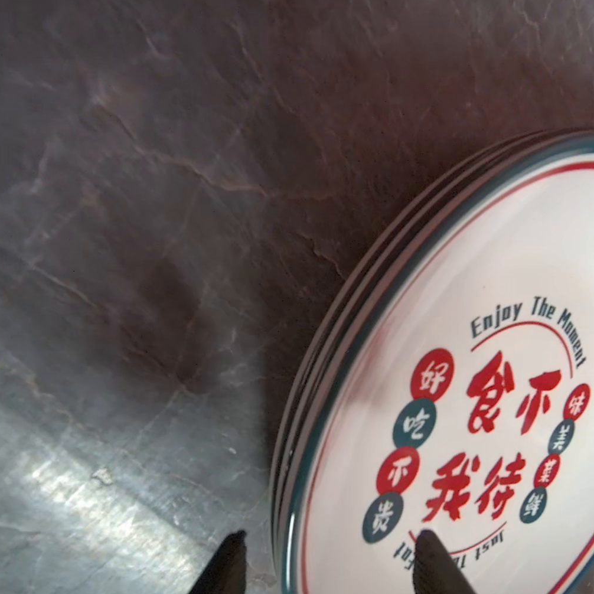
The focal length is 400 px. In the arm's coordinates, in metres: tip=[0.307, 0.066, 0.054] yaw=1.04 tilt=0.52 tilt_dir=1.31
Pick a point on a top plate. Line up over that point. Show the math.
Top plate: pixel (489, 417)
Going straight down, the gripper lands at: (311, 521)
Error right in the image ≈ 0.082 m
Error up in the image ≈ -0.002 m
Image right, in the arm's axes = (cos(yaw), sin(yaw)) = (cos(1.04), sin(1.04)) = (0.506, 0.862)
Image up, in the arm's axes = (-sin(yaw), cos(yaw)) = (-0.862, 0.506)
Move = error right · image right + error up · image up = 0.082 · (0.506, 0.862) + (-0.002) · (-0.862, 0.506) = (0.043, 0.070) m
Target = tip + move = (0.307, 0.066) + (0.043, 0.070) = (0.350, 0.136) m
Length of the move = √(0.043² + 0.070²) = 0.082 m
Lined up to begin with (within 0.02 m)? 0.082 ≥ 0.02, so no
